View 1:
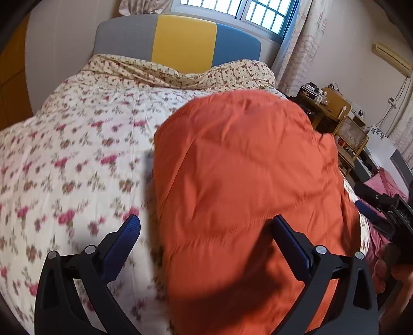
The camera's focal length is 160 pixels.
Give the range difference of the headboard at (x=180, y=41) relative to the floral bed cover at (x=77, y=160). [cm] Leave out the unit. 49.6
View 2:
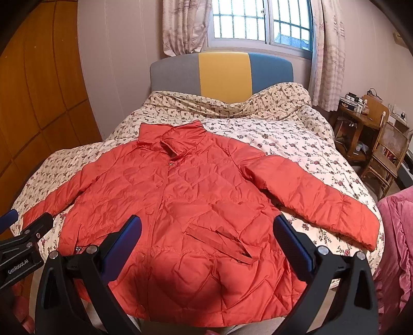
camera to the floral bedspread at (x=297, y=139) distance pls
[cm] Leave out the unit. 57.5
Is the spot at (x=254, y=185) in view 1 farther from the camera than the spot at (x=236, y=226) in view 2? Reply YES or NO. NO
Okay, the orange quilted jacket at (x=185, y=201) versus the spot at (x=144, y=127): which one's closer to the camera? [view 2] orange quilted jacket at (x=185, y=201)
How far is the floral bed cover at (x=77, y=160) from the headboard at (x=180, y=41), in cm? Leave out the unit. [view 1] 91.5
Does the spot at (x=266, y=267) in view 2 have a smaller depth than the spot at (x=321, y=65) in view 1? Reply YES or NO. YES
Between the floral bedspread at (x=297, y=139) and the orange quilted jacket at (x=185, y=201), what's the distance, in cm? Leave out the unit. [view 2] 52.2
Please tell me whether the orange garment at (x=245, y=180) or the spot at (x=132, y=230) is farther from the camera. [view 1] orange garment at (x=245, y=180)
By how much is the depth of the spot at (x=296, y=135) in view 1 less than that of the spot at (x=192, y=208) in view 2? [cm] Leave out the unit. 14.4
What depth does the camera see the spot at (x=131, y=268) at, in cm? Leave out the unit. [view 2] 21.4
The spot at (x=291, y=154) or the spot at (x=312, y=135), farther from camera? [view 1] spot at (x=312, y=135)
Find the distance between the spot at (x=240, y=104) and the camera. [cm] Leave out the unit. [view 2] 100.4
